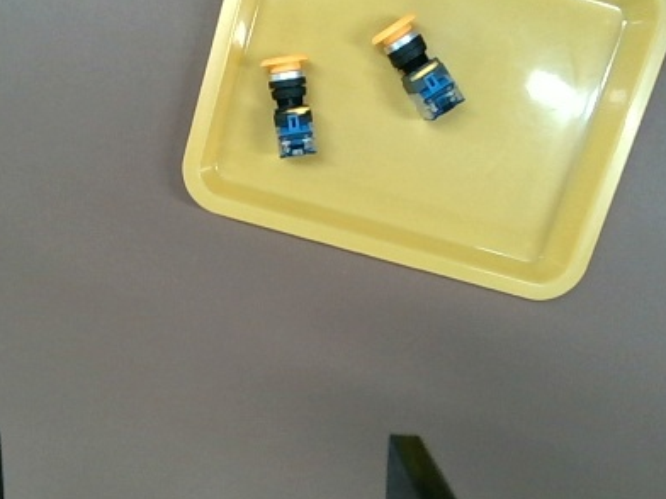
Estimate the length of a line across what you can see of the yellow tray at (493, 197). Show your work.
True span ≈ 33.6 cm
Edge pixels: (214, 32), (631, 145)
Span in the image = sqrt((631 - 214)^2 + (145 - 32)^2) = 432 px
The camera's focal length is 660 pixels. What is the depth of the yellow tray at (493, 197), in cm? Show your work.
Distance = focal length * true span / span in the image = 660 * 33.6 / 432 = 51.3 cm
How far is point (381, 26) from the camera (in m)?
0.523
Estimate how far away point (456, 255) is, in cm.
54.0
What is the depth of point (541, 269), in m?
0.539
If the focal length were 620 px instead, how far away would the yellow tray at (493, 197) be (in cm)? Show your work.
Distance = focal length * true span / span in the image = 620 * 33.6 / 432 = 48.2 cm
